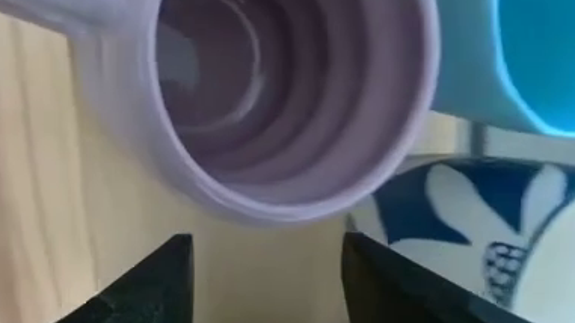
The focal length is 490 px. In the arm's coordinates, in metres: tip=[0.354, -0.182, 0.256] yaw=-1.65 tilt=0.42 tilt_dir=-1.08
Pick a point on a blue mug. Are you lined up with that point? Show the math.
Blue mug: at (571, 5)
Spot straight below the gripper: (250, 235)
Gap right in the picture ~ 0.148 m
Gap up in the picture ~ 0.070 m
Picture right, in the arm's axes = (cos(yaw), sin(yaw)) = (cos(-1.65), sin(-1.65)) = (-0.079, -0.997)
Picture up, in the arm's axes = (-sin(yaw), cos(yaw)) = (0.997, -0.079)
Move = gap right * picture right + gap up * picture up = 0.148 * (-0.079, -0.997) + 0.070 * (0.997, -0.079) = (0.058, -0.153) m
Goal = tip + move = (0.354, -0.182) + (0.058, -0.153) = (0.412, -0.335) m
Length of the move = sqrt(0.058**2 + (-0.153)**2) = 0.164 m
Lined up (within 0.02 m)? 0.164 >= 0.02, so no
